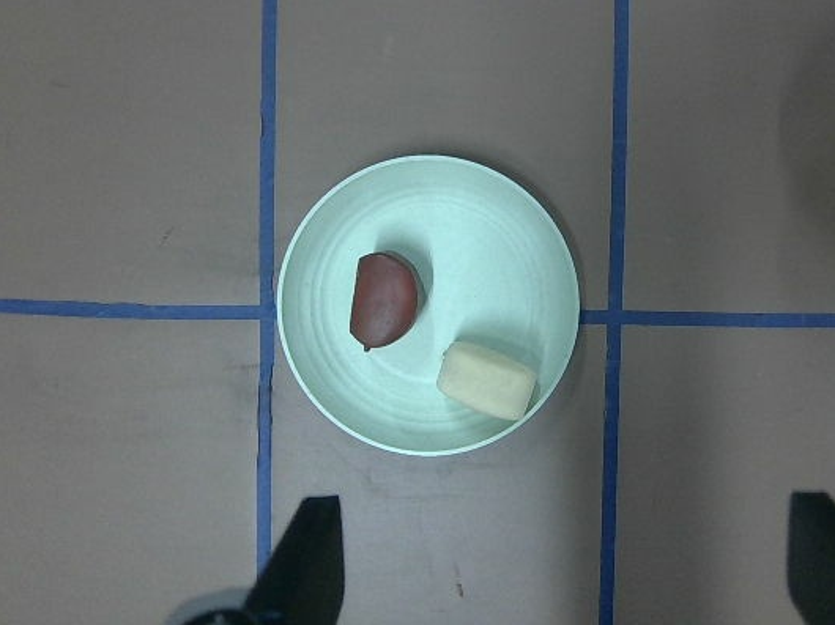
**Question:** how far do the fingers have to go forward to get to the brown bun at column 385, row 303
[A] 12.9 cm
[B] 30.8 cm
[C] 19.9 cm
[D] 47.6 cm
**Answer:** B

**Question:** Determine the left-right offset of the brown bun at column 385, row 303 from the fingertips.
[A] 8.9 cm left
[B] 8.9 cm right
**Answer:** A

**Question:** How far is the cream bun at column 487, row 380 from my fingertips?
[A] 200.9 cm
[B] 30.4 cm
[C] 107.1 cm
[D] 57.1 cm
**Answer:** B

